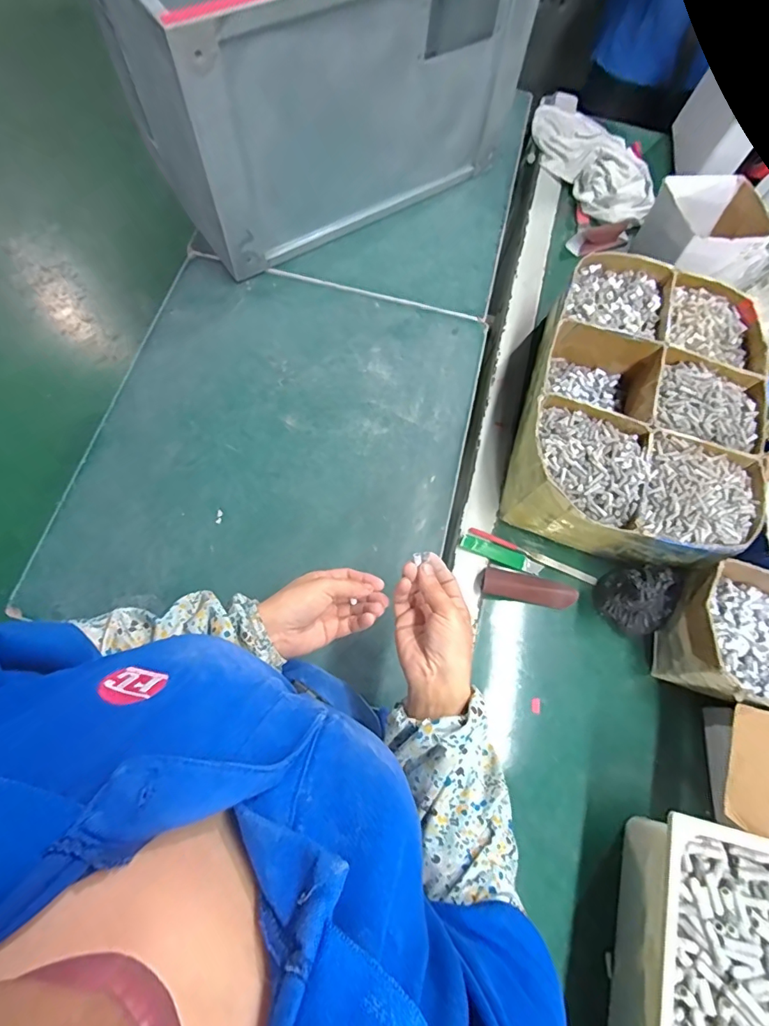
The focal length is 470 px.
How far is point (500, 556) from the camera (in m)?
0.610
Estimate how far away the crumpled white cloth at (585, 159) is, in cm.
86.0
